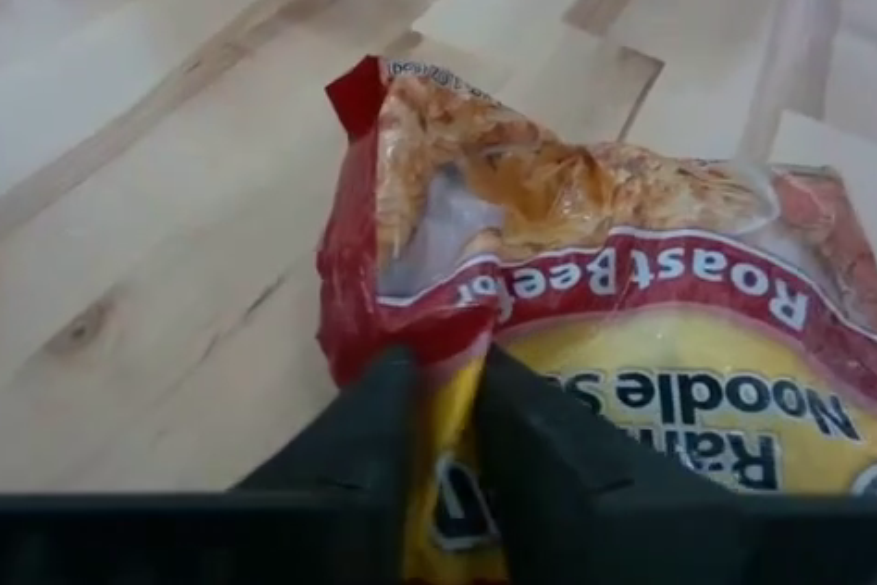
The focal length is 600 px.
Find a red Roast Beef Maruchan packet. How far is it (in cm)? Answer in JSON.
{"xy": [624, 278], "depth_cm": 9.8}
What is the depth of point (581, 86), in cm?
20.8
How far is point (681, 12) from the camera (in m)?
0.247
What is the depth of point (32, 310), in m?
0.135
